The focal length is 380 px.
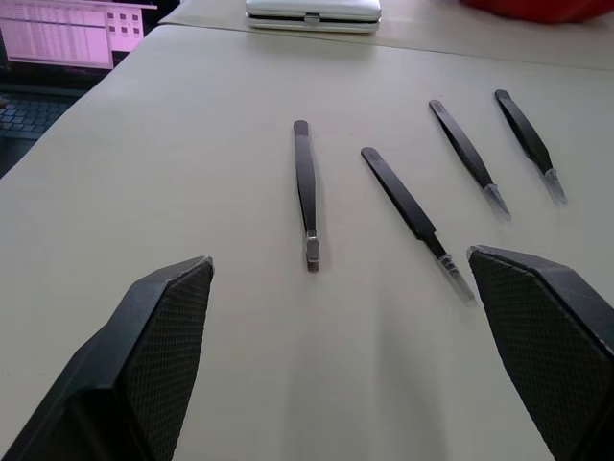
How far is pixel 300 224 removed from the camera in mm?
179

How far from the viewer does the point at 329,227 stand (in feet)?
0.585

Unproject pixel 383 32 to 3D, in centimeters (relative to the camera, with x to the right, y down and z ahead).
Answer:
(7.1, -18.4, 34.7)

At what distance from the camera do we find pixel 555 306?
0.217 feet

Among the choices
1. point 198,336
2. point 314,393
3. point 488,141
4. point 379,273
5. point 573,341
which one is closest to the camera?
point 573,341

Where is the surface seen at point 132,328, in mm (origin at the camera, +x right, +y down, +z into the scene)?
(-29, 17, 63)

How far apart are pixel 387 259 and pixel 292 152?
86mm

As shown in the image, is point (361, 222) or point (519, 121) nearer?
point (361, 222)

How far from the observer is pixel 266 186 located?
194 mm

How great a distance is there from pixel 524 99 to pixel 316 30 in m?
0.185

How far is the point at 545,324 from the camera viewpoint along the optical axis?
0.227 ft

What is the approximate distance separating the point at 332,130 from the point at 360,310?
0.125 metres

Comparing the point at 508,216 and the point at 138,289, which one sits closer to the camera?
the point at 138,289

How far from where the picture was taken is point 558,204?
198 mm

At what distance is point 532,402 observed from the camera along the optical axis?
74 mm

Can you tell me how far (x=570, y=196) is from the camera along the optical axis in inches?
7.97

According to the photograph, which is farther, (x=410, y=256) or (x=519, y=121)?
(x=519, y=121)

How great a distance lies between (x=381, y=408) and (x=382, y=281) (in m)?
0.052

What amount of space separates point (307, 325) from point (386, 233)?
0.201 feet

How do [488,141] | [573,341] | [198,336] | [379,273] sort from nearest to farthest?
1. [573,341]
2. [198,336]
3. [379,273]
4. [488,141]

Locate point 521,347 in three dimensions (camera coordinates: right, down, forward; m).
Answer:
(0.045, 0.024, 0.078)

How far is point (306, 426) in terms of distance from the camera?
4.63 inches

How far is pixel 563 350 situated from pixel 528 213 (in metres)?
0.148
